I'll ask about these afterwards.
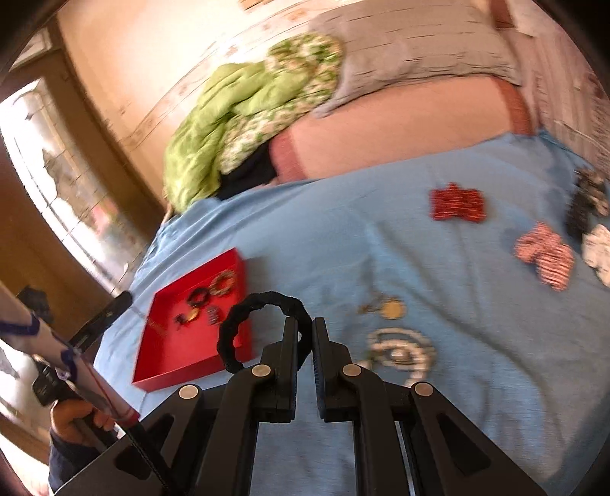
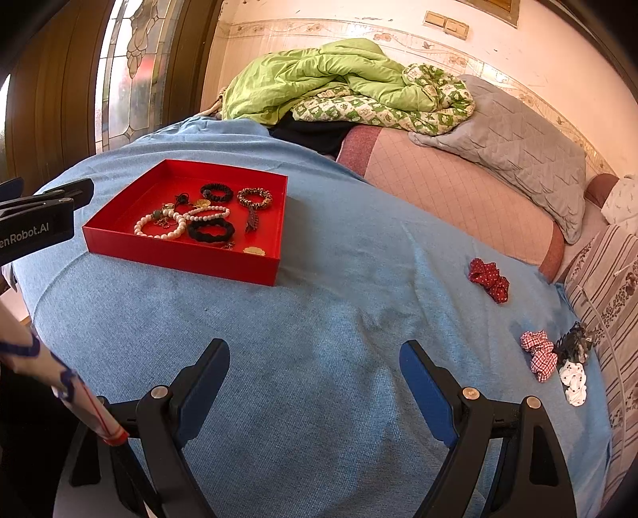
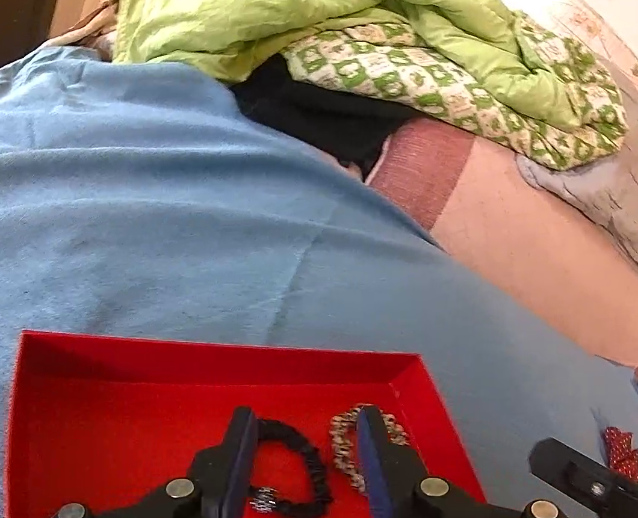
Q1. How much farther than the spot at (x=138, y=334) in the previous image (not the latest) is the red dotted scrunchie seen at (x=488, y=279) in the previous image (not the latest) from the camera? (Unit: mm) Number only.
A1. 176

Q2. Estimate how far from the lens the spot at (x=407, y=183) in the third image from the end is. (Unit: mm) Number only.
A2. 418

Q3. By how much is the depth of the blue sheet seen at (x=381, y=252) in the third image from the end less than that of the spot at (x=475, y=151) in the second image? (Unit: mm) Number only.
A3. 174

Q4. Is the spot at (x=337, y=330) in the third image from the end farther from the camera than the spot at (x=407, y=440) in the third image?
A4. Yes.

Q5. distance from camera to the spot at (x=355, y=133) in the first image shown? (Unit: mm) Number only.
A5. 531

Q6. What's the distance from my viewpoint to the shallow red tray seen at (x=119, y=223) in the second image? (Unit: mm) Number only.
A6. 245

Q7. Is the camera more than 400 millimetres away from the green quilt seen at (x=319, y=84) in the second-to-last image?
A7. Yes.

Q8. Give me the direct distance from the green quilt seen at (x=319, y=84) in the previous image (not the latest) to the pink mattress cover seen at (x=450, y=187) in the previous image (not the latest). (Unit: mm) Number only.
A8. 522

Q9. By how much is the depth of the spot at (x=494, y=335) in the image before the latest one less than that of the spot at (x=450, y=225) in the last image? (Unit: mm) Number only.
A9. 251

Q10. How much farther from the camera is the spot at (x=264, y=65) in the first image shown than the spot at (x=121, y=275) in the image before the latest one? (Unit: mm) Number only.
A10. 358

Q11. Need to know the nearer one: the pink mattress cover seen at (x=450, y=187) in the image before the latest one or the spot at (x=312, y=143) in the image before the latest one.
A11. pink mattress cover seen at (x=450, y=187) in the image before the latest one

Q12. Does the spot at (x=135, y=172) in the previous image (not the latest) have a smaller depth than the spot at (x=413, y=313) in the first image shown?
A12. No.

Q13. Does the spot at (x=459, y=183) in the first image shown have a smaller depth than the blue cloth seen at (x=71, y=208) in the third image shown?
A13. No.

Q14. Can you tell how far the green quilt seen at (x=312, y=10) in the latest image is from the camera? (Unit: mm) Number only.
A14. 430

